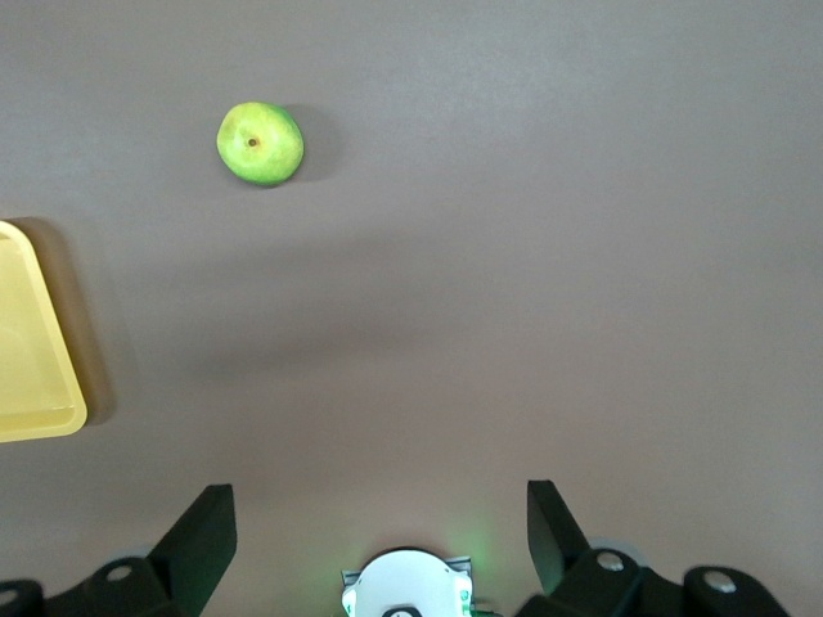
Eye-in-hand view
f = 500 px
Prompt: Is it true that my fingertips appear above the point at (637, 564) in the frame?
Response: Yes.

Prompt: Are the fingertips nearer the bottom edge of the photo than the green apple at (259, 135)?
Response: Yes.

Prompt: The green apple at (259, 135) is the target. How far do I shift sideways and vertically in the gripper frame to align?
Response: You'd move 13.5 cm left and 19.0 cm up.

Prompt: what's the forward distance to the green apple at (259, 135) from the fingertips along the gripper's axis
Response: It's 33.8 cm.

